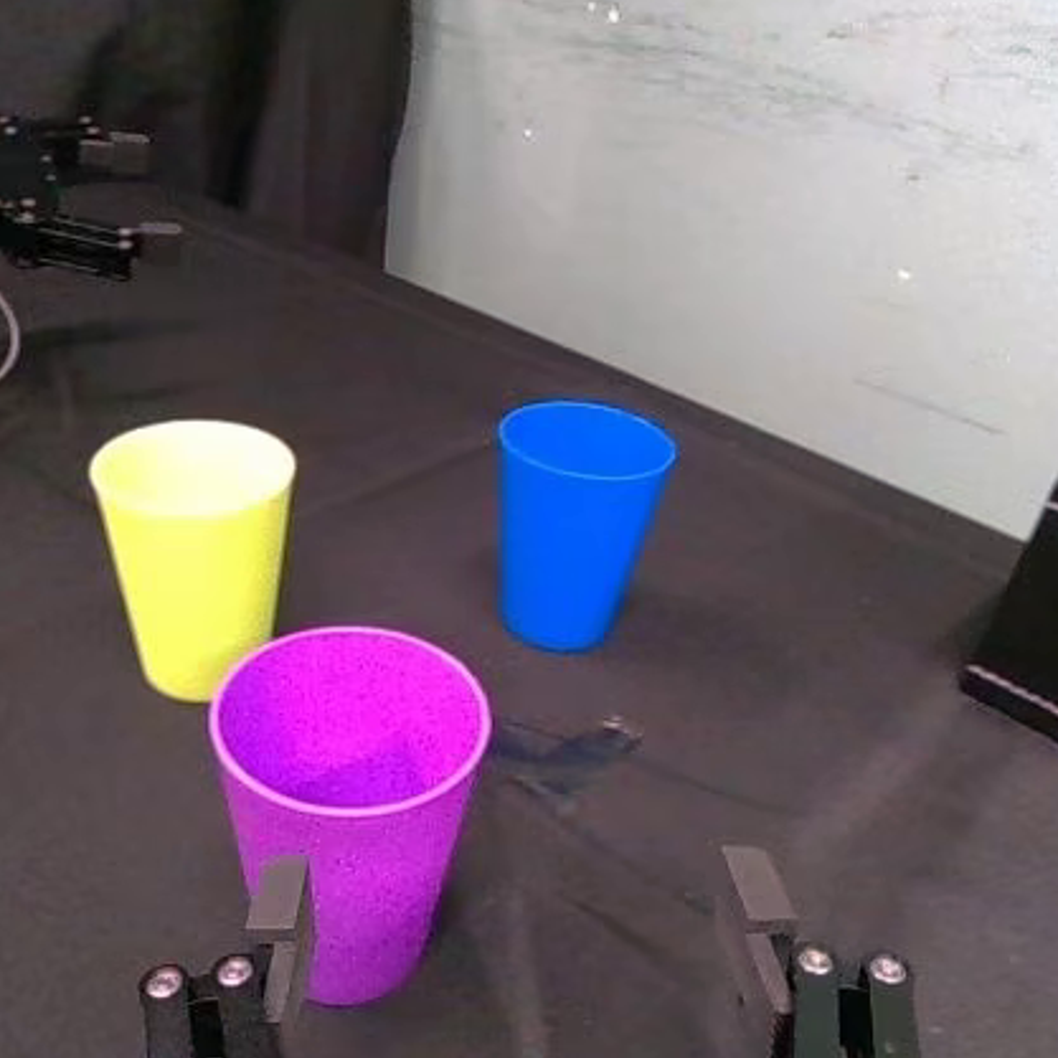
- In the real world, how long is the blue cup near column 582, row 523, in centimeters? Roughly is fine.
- 10 cm
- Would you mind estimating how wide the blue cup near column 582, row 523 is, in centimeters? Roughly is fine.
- 5 cm
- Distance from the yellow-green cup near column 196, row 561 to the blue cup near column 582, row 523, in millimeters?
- 131 mm
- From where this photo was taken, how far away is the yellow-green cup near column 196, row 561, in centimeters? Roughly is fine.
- 30 cm
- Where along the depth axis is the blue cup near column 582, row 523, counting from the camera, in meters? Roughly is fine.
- 0.35 m
